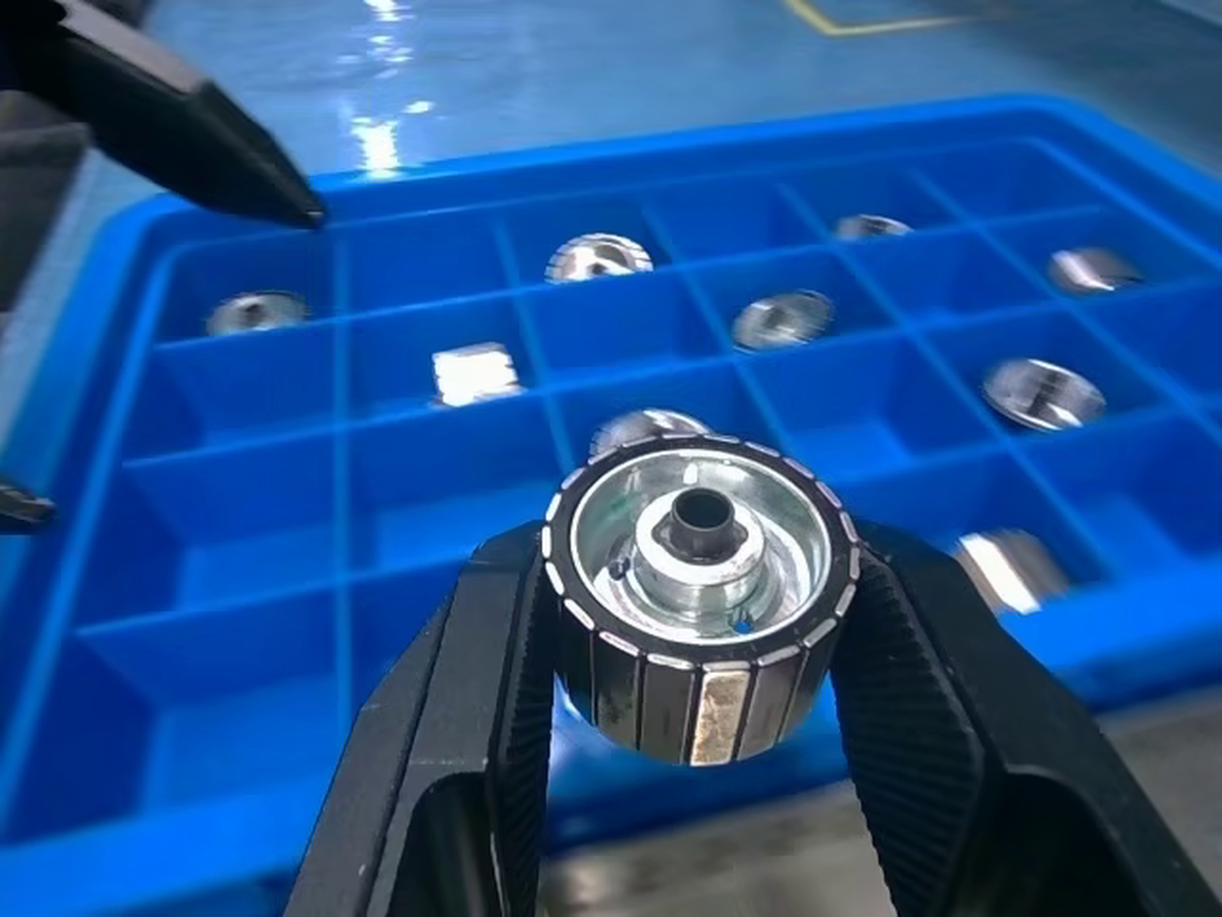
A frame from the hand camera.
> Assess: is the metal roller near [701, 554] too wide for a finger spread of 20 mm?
Yep
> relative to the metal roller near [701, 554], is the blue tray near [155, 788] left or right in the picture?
Left
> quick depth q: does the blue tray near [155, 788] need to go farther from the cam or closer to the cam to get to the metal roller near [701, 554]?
Closer
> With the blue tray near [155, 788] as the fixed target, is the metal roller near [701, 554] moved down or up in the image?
Down
